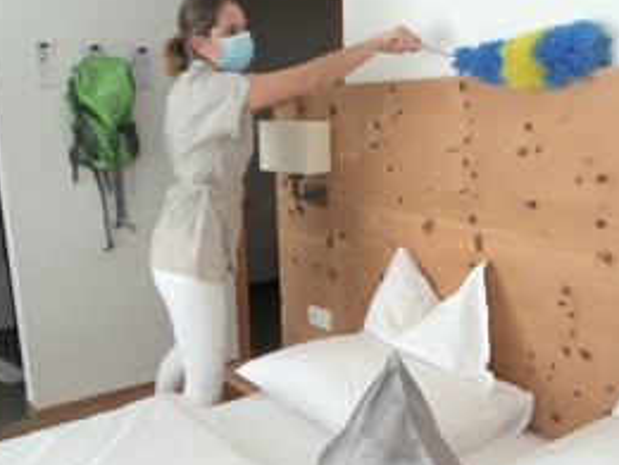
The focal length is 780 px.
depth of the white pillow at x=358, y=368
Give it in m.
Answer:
2.14
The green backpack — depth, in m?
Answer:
3.28
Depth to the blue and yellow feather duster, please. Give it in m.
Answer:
1.94
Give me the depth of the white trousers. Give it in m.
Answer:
2.51
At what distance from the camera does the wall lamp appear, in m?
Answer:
2.61
